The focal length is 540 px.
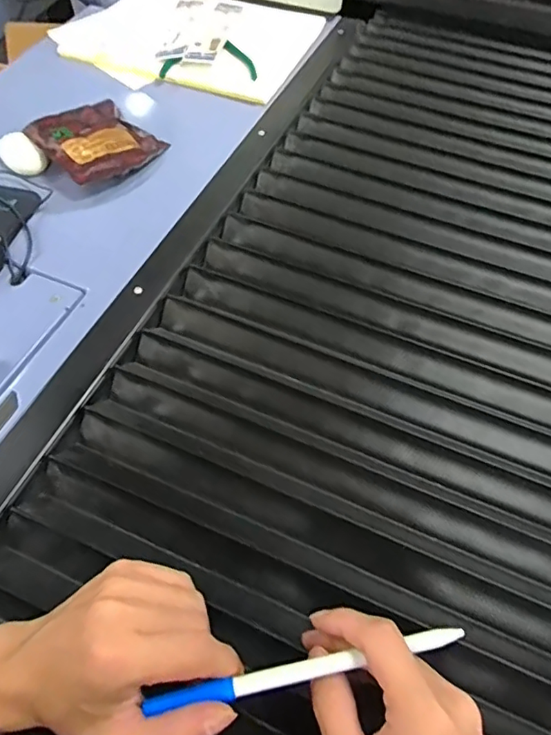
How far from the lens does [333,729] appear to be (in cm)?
27.1

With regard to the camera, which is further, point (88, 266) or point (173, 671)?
point (88, 266)

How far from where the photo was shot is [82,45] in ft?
2.49

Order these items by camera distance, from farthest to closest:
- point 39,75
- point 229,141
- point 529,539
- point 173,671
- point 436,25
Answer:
point 436,25 → point 39,75 → point 229,141 → point 529,539 → point 173,671

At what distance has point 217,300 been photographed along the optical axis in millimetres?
518

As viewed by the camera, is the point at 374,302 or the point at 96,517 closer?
the point at 96,517

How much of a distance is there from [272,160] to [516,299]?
315mm

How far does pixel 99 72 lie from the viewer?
745mm

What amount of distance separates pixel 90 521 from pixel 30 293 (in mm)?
235

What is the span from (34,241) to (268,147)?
29.0 centimetres

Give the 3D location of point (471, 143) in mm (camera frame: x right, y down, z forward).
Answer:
(239, -272, 652)

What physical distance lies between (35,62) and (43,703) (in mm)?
784

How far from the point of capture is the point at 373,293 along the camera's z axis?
1.708 ft

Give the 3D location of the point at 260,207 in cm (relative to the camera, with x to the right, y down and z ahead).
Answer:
(-1.6, -17.4, 58.5)

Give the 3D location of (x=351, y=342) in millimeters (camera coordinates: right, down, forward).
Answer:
(71, -23, 500)

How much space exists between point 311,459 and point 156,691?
19.9 cm

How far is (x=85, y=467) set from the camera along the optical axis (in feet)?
1.38

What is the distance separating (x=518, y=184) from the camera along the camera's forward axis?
610 millimetres

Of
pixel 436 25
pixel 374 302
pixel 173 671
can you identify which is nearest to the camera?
pixel 173 671

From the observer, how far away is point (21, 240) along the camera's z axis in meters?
0.55

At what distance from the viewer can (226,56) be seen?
72.3cm

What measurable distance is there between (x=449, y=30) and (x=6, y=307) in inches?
28.88

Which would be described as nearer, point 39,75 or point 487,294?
point 487,294
